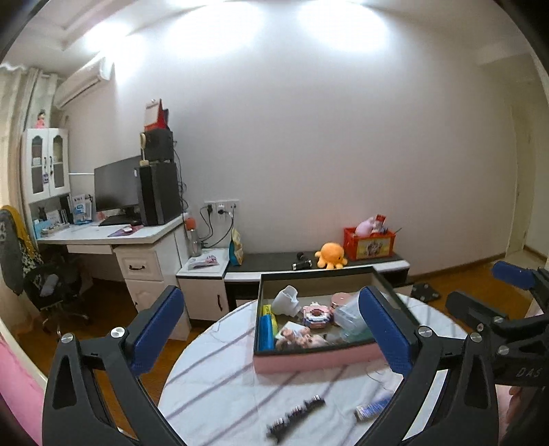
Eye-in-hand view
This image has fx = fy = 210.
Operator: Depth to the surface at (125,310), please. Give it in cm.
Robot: about 135.2 cm
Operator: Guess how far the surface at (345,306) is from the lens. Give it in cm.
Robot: about 32.1 cm
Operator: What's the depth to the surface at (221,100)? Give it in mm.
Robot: about 1222 mm
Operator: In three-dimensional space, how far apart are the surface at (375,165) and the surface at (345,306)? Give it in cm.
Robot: about 130.4 cm
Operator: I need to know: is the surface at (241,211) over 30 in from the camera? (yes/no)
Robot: yes
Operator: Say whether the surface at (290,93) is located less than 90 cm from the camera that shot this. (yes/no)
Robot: no
